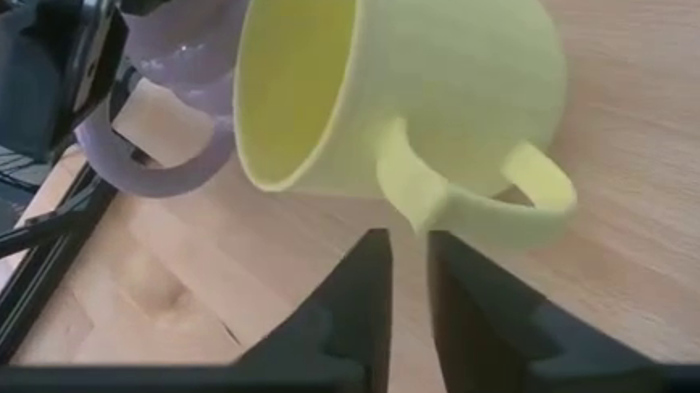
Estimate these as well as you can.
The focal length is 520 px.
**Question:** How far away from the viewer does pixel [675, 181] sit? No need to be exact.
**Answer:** ~7 in

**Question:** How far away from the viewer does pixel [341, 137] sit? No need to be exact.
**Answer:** ~6 in

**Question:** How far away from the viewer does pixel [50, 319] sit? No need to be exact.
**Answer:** ~25 in

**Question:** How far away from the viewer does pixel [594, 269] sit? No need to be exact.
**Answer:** ~7 in

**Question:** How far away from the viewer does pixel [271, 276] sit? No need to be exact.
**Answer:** ~18 in

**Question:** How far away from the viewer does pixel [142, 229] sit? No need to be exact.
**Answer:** ~23 in

